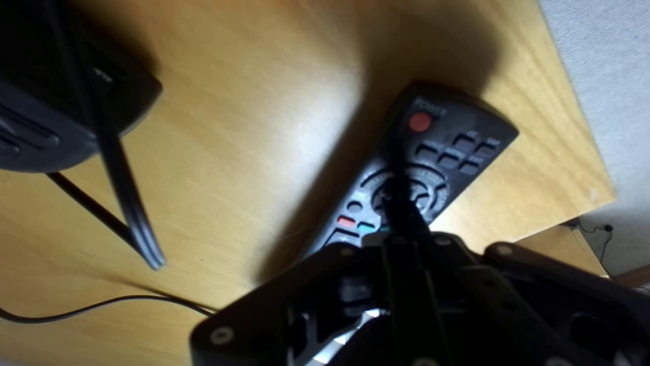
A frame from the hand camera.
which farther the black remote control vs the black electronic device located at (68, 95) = black remote control
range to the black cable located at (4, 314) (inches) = 8.7
